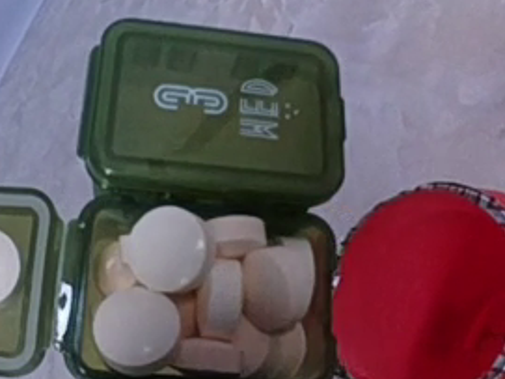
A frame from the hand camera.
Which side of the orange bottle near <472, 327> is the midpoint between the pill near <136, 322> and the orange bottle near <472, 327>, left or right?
left
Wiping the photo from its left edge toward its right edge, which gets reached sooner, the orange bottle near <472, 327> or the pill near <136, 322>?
the pill
